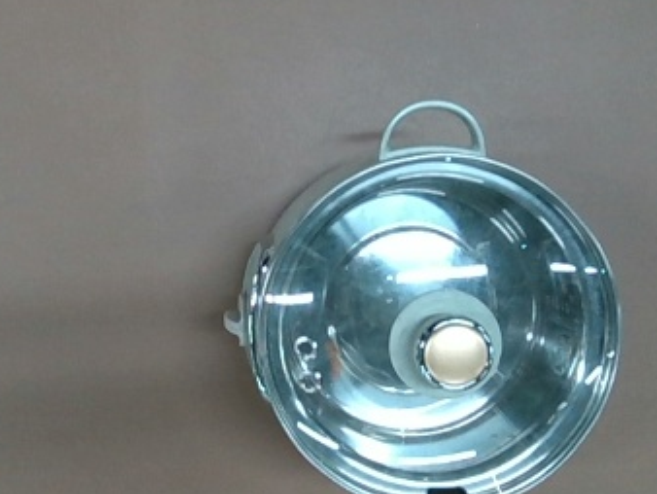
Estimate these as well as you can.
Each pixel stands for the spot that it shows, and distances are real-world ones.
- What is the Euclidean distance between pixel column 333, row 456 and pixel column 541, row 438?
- Looks like 14.5 centimeters.
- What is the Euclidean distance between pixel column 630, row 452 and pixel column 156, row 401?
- Looks like 40.3 centimeters.
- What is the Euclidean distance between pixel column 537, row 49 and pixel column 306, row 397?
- Looks like 34.2 centimeters.
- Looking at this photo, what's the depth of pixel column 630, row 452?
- Estimated at 66.2 centimeters.
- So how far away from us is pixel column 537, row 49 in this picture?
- Around 63.1 centimeters.
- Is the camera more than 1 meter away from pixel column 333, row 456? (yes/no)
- No.
